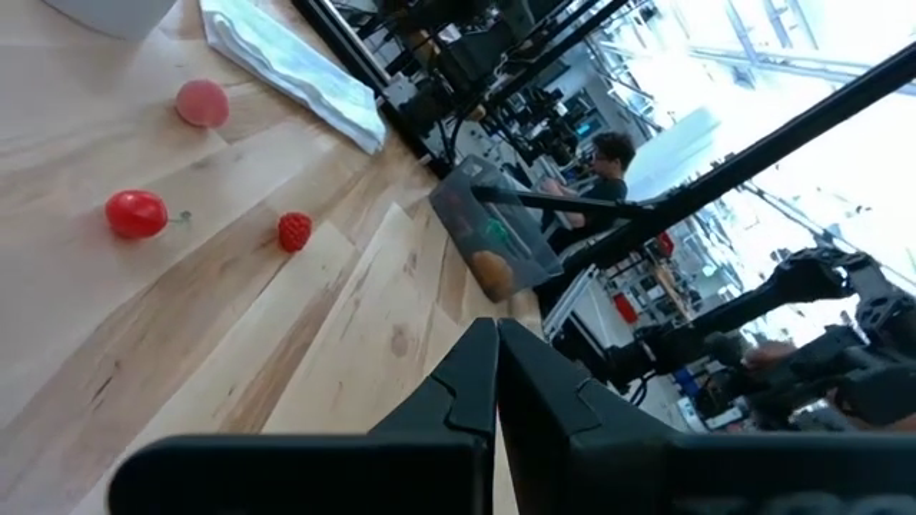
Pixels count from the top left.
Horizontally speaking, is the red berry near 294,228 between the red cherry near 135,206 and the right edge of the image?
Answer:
yes
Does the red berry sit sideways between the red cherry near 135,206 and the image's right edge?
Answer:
yes
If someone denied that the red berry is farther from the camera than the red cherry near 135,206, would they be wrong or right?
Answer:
wrong
